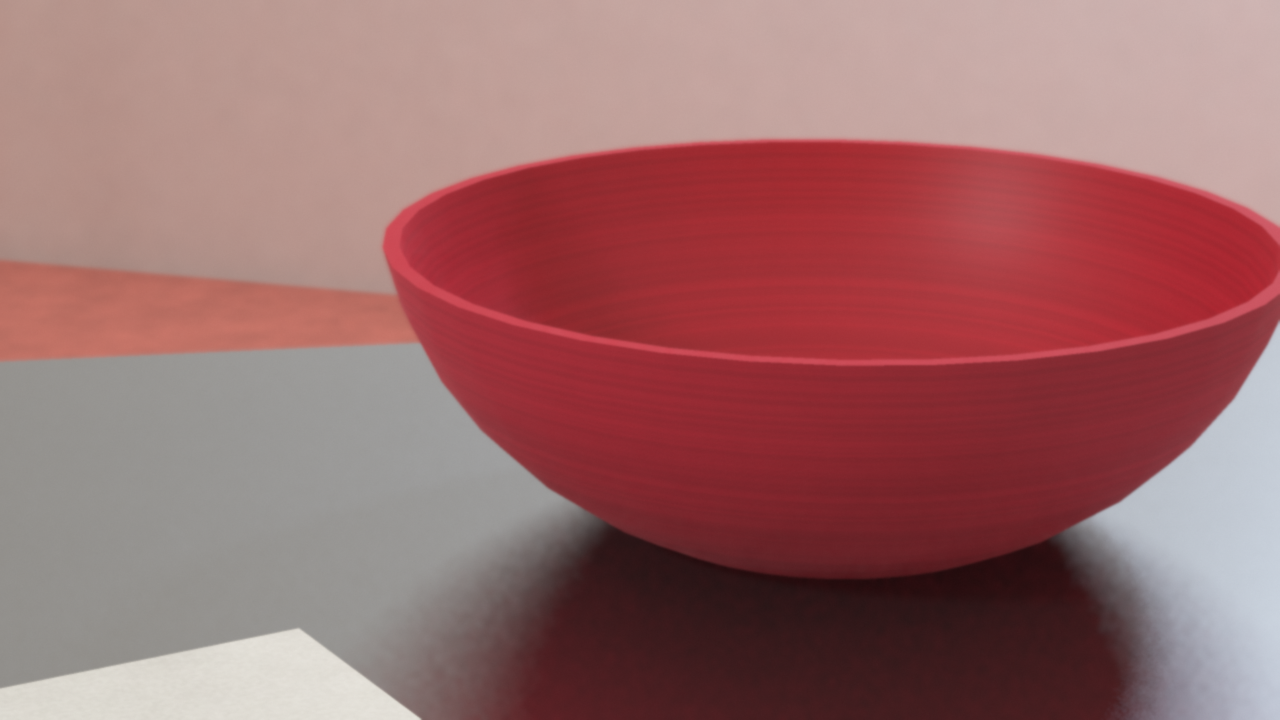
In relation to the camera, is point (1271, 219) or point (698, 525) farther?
point (1271, 219)

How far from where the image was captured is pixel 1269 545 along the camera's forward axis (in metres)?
0.55

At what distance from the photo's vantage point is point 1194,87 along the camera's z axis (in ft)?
10.89

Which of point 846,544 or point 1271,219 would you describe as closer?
point 846,544

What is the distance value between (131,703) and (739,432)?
0.473 feet

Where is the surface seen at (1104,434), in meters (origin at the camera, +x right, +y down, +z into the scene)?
(0.074, 0.012, 0.497)

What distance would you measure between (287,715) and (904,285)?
280 millimetres

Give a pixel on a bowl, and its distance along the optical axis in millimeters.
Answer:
(837,292), 623 millimeters

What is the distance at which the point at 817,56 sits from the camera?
135.19 inches

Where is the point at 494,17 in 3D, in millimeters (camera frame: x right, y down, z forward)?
(-165, -388, 3534)

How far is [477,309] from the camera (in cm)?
50.6

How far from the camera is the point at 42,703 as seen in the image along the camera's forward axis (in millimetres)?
367

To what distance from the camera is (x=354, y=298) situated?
364.8cm

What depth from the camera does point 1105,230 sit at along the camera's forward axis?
1.981 ft

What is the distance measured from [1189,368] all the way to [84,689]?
20.5cm

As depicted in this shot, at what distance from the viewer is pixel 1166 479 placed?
0.59 meters

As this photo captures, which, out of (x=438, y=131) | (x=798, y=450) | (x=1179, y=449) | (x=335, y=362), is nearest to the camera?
(x=798, y=450)

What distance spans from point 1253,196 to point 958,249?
278.0 cm
